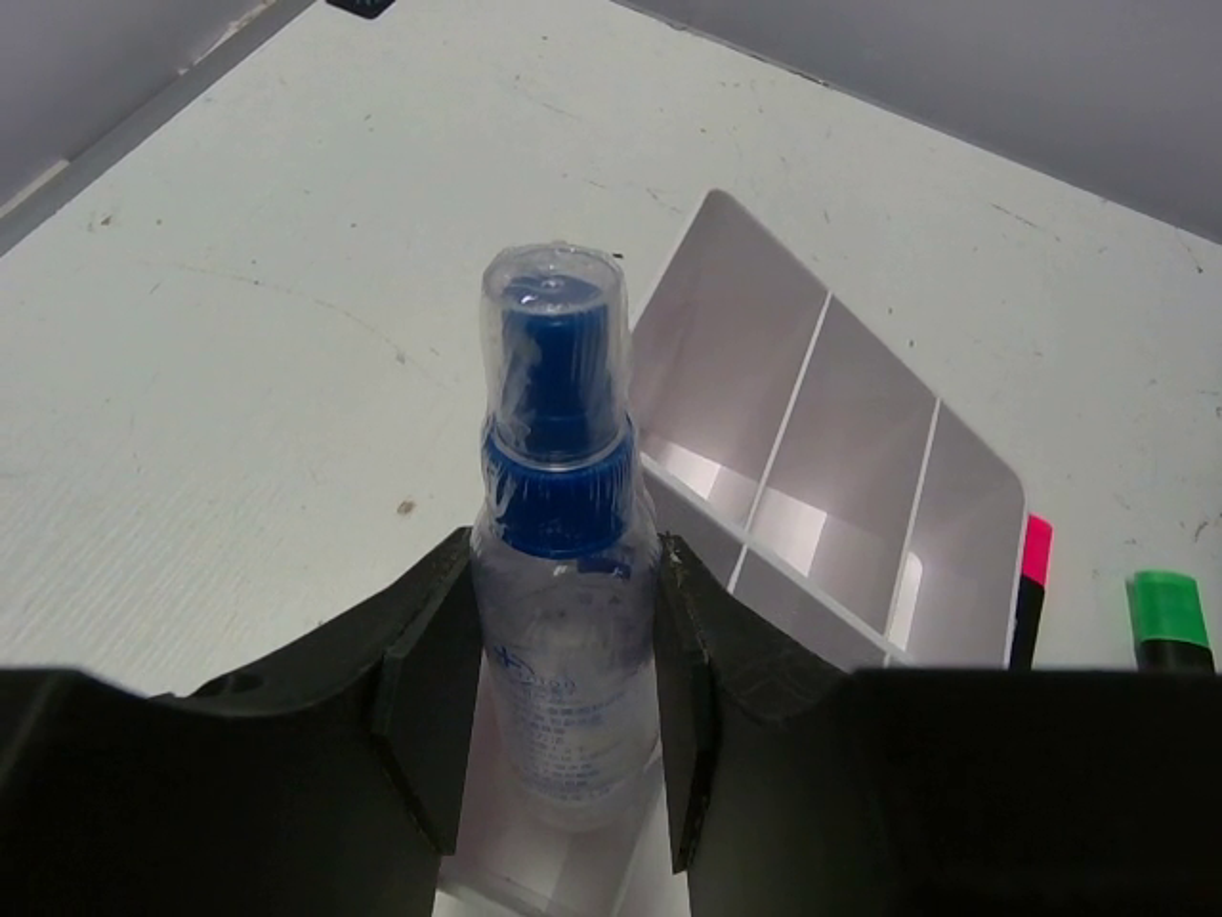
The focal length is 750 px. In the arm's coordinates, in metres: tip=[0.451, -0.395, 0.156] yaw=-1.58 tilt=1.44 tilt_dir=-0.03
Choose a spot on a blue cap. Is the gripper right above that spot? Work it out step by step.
Blue cap: pixel (558, 497)
Spot straight below the gripper: (569, 549)
Offset right in the image ~ -0.006 m
Offset up in the image ~ -0.010 m (as if seen from straight overhead; perspective puts the point's pixel above the landing spot)
Image right, in the arm's axes = (cos(yaw), sin(yaw)) = (cos(-1.58), sin(-1.58)) = (-0.009, -1.000)
Image up, in the arm's axes = (-sin(yaw), cos(yaw)) = (1.000, -0.009)
Move = offset right * image right + offset up * image up = -0.006 * (-0.009, -1.000) + (-0.010) * (1.000, -0.009) = (-0.010, 0.006) m
New position = tip + move = (0.451, -0.395) + (-0.010, 0.006) = (0.441, -0.389) m
Distance to move = sqrt((-0.010)**2 + 0.006**2) = 0.012 m
Lined up (within 0.02 m)? 0.012 < 0.02, so yes
